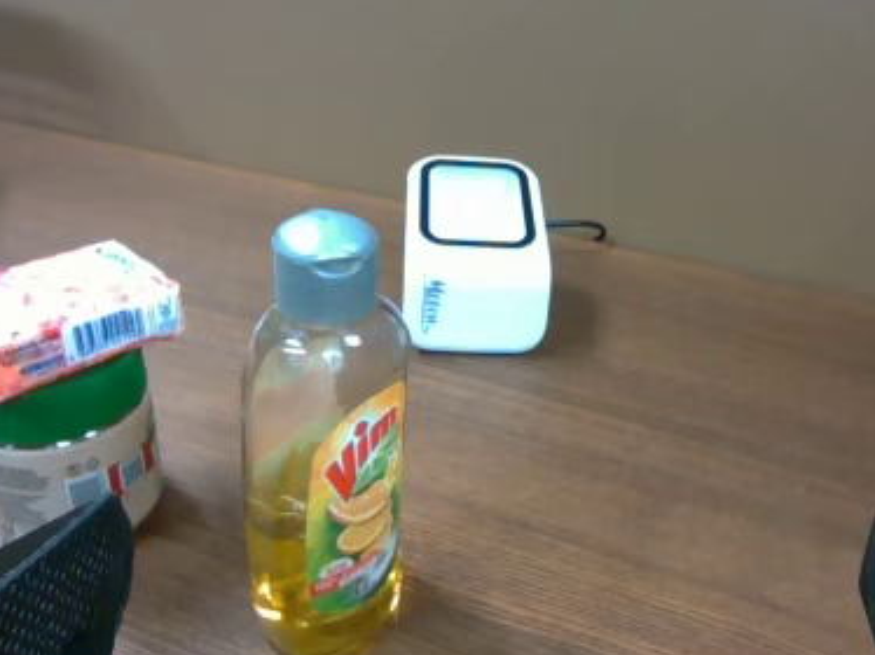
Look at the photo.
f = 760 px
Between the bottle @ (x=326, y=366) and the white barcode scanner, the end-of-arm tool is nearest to the bottle.
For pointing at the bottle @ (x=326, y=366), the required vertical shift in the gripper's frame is down.
